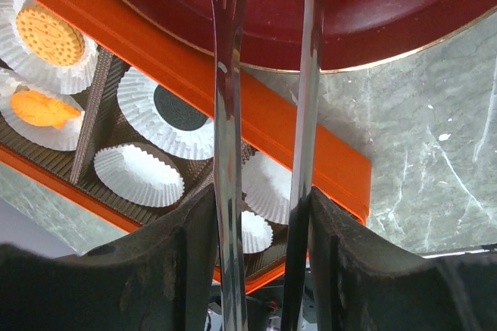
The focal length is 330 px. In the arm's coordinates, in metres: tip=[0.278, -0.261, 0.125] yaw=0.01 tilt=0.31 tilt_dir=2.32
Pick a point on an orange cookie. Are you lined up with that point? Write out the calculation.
Orange cookie: pixel (51, 39)
Where the gripper would land: (263, 189)
Error right in the image ≈ -0.195 m
Error up in the image ≈ 0.020 m
Image right, in the arm's axes = (cos(yaw), sin(yaw)) = (cos(0.01), sin(0.01)) = (1.000, 0.010)
Image up, in the arm's axes = (-sin(yaw), cos(yaw)) = (-0.010, 1.000)
Move = error right × image right + error up × image up = -0.195 × (1.000, 0.010) + 0.020 × (-0.010, 1.000) = (-0.195, 0.018) m
Target = tip + move = (0.278, -0.261) + (-0.195, 0.018) = (0.083, -0.243) m
Length of the move = √((-0.195)² + 0.018²) = 0.196 m
Lined up (within 0.02 m)? 0.196 ≥ 0.02, so no
